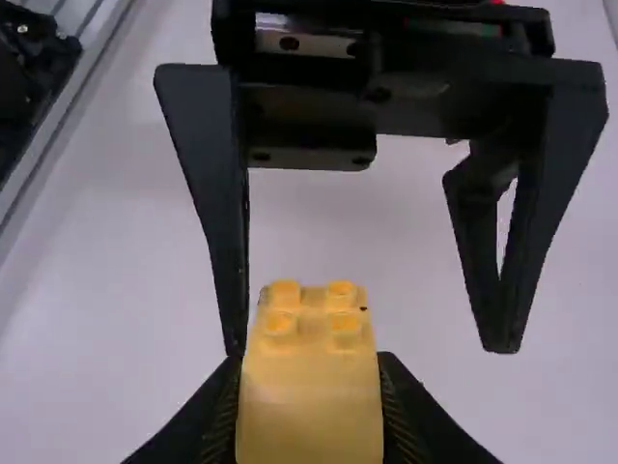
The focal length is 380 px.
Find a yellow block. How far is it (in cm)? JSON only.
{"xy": [310, 403], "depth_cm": 8.1}
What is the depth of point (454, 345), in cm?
33.7
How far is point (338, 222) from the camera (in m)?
0.382
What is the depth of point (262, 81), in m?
0.116
